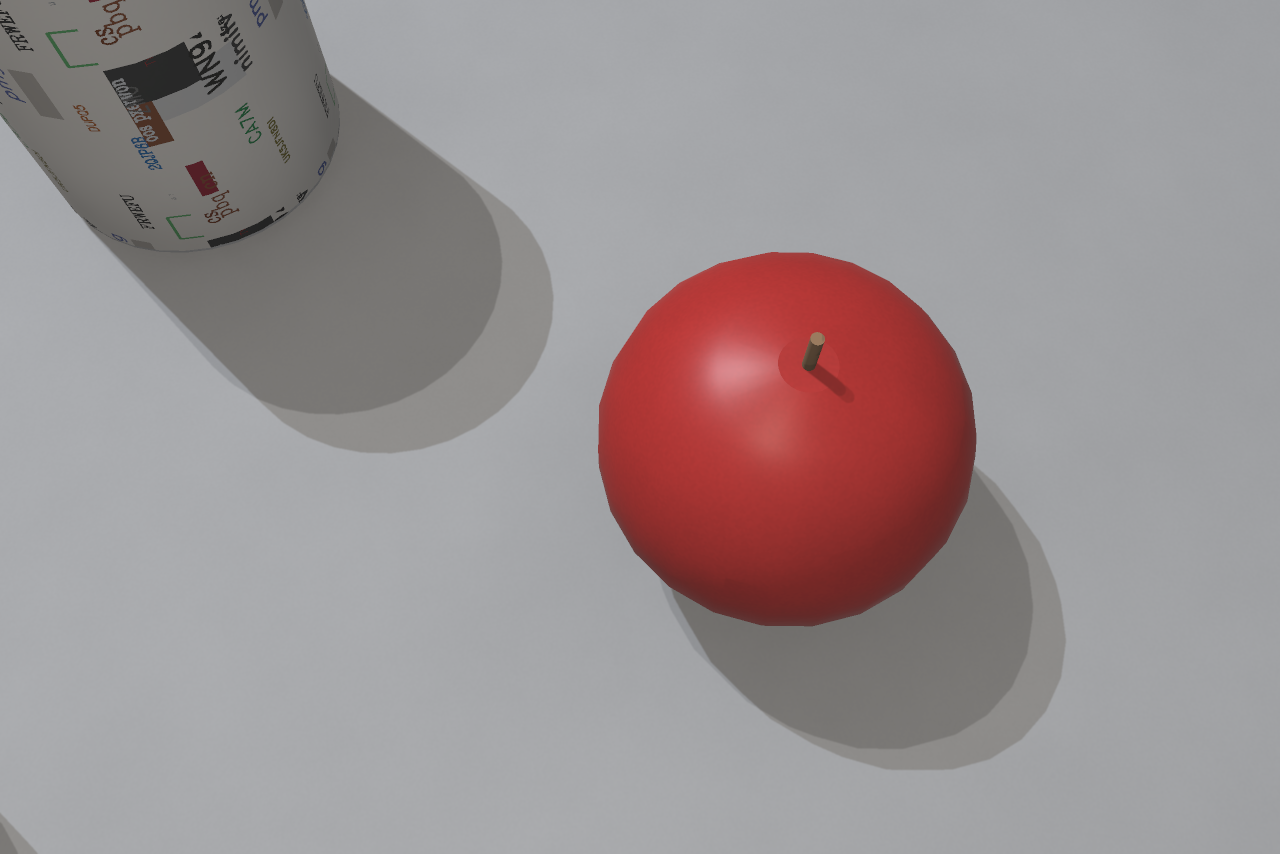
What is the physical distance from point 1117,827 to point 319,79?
0.25 m

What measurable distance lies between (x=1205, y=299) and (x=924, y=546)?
13.0 centimetres

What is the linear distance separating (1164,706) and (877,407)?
109mm

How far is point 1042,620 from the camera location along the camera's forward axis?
0.26m

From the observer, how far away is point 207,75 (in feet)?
0.80

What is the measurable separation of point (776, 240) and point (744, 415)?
106 mm

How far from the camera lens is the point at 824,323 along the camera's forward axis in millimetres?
212

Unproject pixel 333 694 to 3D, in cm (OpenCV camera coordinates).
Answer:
(-6.7, 5.8, 25.4)

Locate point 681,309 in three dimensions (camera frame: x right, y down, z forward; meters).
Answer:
(0.008, -0.022, 0.223)

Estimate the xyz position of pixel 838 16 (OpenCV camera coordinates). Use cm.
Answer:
(5.6, -11.5, 32.9)

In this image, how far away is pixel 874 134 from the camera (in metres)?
0.31

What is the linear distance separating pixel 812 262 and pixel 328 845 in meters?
0.15

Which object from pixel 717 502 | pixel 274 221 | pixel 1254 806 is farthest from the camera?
pixel 274 221

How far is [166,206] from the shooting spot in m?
0.27

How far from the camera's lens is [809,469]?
20.4cm

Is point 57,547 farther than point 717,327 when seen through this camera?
Yes

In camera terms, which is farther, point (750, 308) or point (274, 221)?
point (274, 221)

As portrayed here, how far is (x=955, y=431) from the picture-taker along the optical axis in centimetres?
21.7

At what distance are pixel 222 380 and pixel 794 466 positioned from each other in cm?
15.1

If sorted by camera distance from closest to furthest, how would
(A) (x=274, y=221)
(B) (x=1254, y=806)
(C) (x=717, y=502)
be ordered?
(C) (x=717, y=502), (B) (x=1254, y=806), (A) (x=274, y=221)

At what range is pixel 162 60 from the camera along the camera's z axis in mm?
234

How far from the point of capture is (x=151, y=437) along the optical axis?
27.7 centimetres

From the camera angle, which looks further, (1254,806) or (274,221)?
(274,221)
